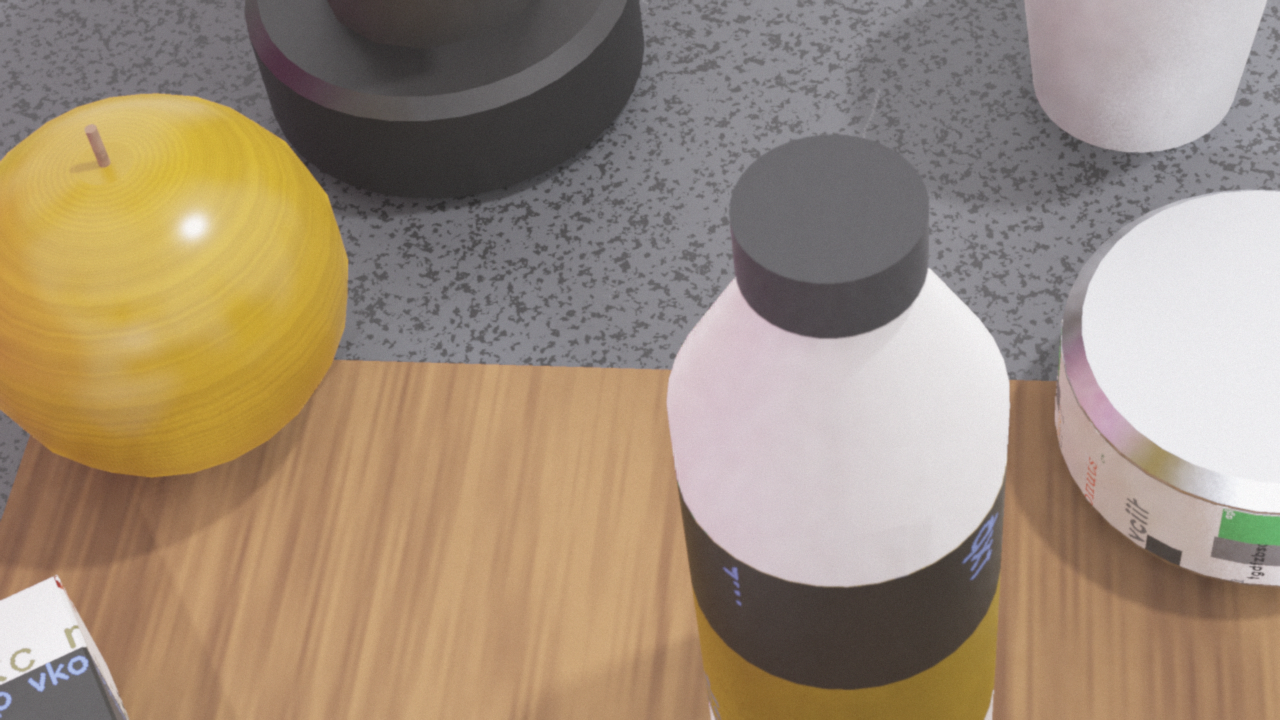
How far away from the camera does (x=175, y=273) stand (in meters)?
0.453

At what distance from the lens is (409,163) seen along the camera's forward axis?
21.25 inches

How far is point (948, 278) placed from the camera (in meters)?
0.523

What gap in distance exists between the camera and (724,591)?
1.265 feet

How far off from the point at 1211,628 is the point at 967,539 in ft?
0.362

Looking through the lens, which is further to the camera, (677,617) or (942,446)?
(677,617)

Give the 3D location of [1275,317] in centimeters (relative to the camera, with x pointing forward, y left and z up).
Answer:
(46.2, -13.1, 0.9)

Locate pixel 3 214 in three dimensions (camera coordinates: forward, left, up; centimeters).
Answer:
(46.3, 13.1, 3.0)

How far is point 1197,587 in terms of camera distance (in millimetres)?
465

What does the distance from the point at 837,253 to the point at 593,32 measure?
220 mm

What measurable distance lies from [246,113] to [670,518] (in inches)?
6.78

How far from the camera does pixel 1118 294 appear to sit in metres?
0.470

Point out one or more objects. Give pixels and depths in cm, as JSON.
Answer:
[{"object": "bottle", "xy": [841, 454], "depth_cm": 34.9}]

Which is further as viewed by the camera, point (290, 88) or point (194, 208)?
point (290, 88)

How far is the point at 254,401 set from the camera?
1.544 ft

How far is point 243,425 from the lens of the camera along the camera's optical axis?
47.4 centimetres

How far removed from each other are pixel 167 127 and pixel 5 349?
2.23 inches

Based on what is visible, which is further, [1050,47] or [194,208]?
[1050,47]
